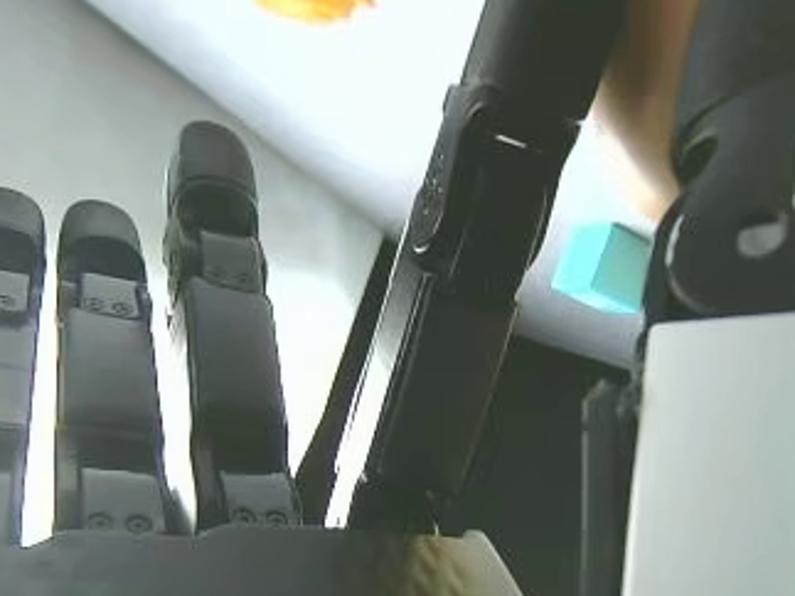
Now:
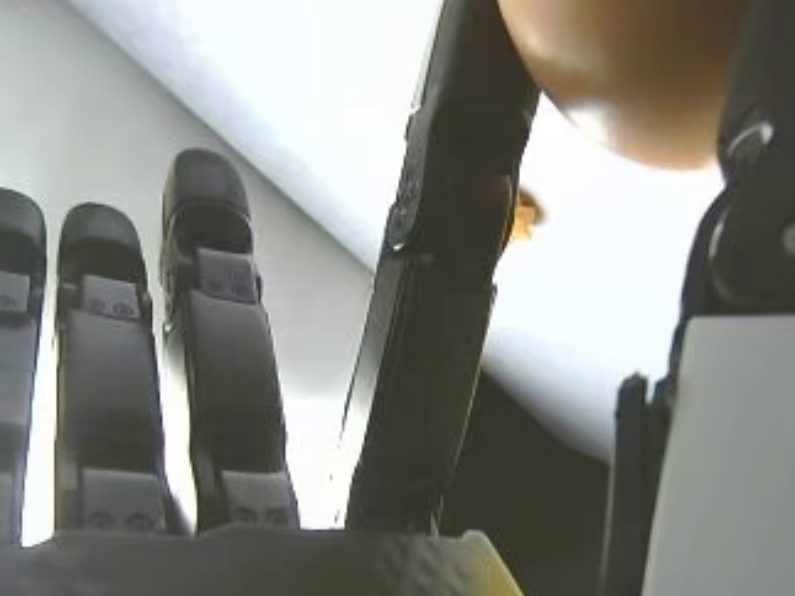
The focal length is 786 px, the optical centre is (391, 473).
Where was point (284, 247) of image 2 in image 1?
[115, 90]
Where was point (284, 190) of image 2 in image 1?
[99, 12]
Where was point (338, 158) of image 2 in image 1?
out of view
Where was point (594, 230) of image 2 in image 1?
out of view
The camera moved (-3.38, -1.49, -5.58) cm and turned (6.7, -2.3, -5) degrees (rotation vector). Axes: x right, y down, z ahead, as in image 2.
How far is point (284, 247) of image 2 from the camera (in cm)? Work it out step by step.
Same point in image 1: (115, 90)
Lens distortion: too large to triangulate
Depth ≈ 39.1 cm
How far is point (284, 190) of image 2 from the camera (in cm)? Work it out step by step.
Same point in image 1: (99, 12)
Lens distortion: too large to triangulate
Depth ≈ 36.7 cm
